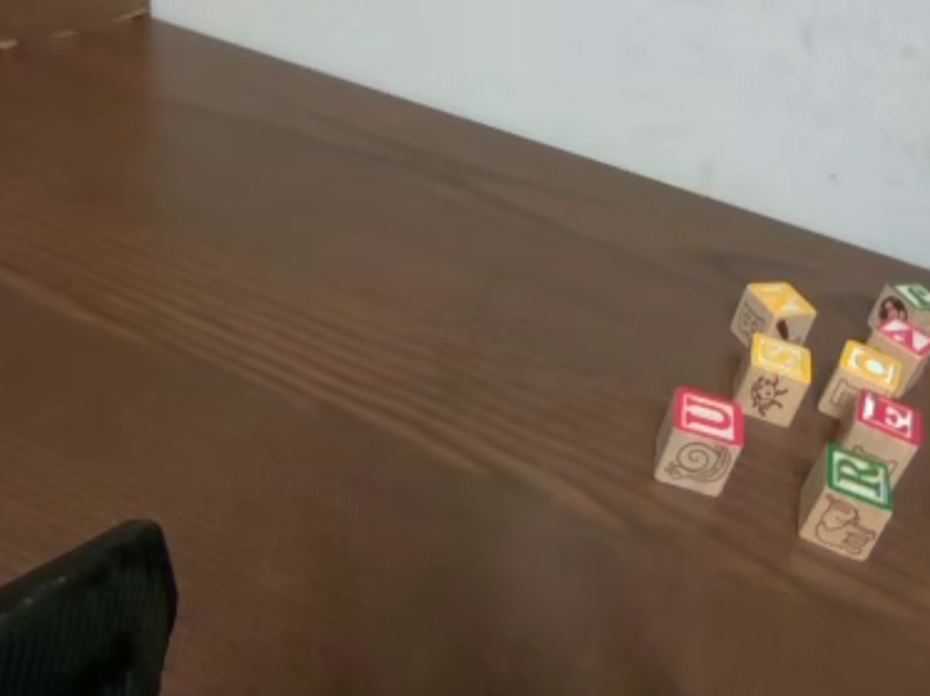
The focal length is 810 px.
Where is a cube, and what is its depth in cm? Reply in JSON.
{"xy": [844, 498], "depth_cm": 32.2}
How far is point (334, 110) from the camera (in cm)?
60.5
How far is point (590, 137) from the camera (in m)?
0.632
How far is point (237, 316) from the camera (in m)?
0.379
